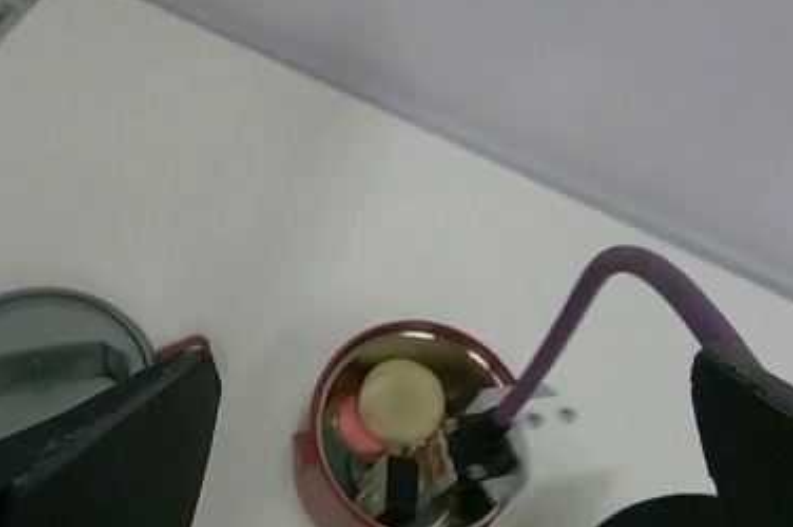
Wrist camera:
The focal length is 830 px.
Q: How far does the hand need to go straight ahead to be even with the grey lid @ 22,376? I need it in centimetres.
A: 18.1 centimetres.
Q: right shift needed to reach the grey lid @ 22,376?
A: No.
